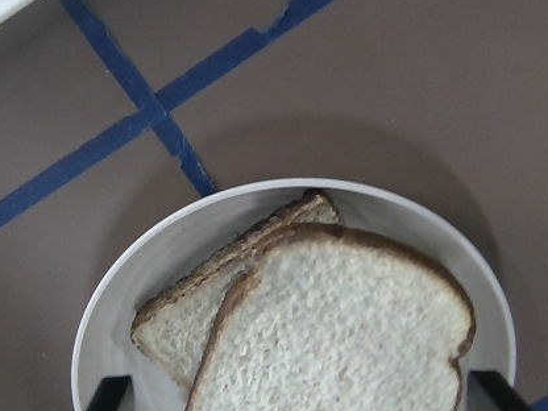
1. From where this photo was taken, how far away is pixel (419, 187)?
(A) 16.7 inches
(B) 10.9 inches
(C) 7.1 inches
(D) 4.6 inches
(B)
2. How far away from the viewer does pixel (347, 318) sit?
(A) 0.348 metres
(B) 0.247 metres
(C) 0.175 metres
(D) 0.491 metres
(B)
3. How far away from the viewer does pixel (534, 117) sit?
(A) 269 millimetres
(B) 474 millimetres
(A)
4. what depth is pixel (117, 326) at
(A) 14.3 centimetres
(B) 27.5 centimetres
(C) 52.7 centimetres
(B)
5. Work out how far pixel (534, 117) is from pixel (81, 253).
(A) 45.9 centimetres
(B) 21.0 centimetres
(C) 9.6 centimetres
(B)
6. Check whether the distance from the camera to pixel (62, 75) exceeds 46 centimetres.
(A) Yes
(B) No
(B)
